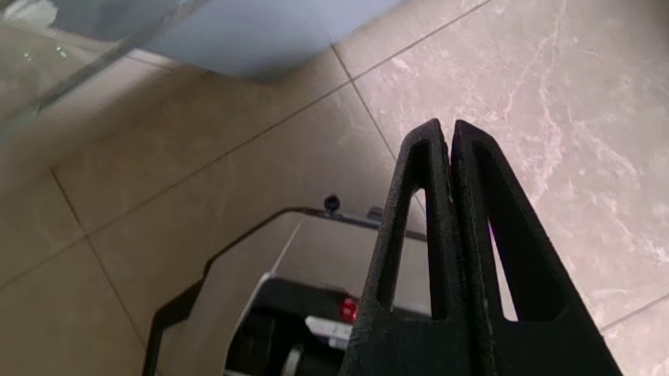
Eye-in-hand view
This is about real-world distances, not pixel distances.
The estimated distance from pixel (374, 140) to pixel (623, 16) is 19.1 inches.
The direct distance between pixel (651, 71) and pixel (57, 166) works out to 44.8 inches.
From where the picture was taken, pixel (57, 166) is about 49.3 inches away.
Relative to the camera, pixel (374, 140) sits at a depth of 42.9 inches.
The distance from the camera to pixel (651, 71) is 37.9 inches.
In this image, the depth of pixel (314, 316) is roughly 34.8 inches.
